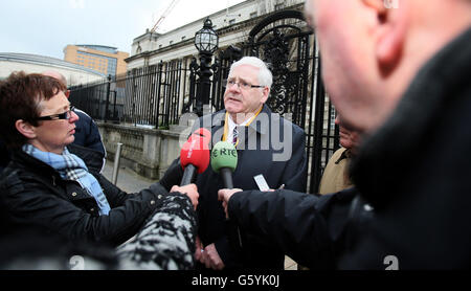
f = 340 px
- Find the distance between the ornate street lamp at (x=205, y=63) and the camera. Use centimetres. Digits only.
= 398.7
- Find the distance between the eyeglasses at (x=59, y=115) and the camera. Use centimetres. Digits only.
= 124.4
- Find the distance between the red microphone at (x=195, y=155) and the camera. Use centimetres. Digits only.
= 108.8
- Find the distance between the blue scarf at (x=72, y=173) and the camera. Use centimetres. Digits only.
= 119.2
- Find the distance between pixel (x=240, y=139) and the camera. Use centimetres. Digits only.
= 154.6
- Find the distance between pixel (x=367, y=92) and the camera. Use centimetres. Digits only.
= 53.1
